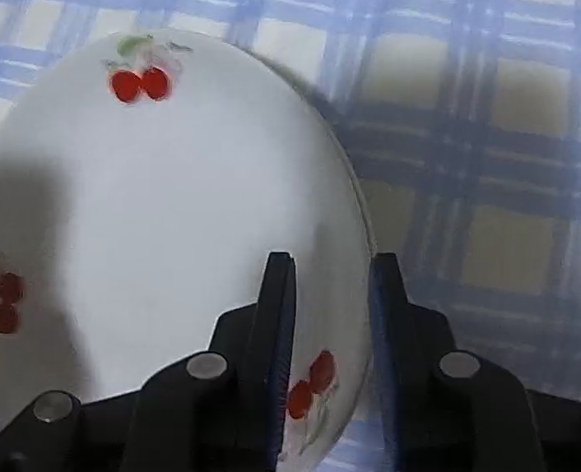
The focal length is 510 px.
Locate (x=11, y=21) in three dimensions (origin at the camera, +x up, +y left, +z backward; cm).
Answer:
(11.3, 16.3, -24.0)

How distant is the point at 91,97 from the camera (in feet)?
0.564

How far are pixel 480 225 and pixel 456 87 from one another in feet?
0.170

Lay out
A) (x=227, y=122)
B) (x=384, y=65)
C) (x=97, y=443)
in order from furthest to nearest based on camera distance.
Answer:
1. (x=384, y=65)
2. (x=227, y=122)
3. (x=97, y=443)

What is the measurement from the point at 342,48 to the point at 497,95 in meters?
0.063

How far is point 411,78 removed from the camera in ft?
0.582

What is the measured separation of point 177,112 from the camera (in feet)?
0.545

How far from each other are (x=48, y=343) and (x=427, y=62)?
182 mm

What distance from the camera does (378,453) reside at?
16.6 centimetres

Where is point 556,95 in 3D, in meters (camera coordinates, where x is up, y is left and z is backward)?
(0.048, -0.097, -0.162)

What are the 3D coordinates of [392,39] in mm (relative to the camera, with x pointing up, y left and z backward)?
(75, -39, -181)

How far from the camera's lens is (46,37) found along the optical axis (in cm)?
22.9

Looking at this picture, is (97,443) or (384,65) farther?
(384,65)

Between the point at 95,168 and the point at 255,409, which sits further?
the point at 95,168

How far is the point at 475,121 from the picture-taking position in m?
0.170

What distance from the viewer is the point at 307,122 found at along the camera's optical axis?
14.0 centimetres

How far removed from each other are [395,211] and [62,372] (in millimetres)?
139

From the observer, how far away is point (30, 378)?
0.586 feet

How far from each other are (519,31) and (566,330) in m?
0.113

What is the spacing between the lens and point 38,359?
179 millimetres

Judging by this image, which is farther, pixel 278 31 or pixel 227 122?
pixel 278 31

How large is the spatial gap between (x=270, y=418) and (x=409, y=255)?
10.6 cm

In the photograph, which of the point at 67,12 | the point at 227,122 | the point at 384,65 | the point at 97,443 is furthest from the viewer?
the point at 67,12
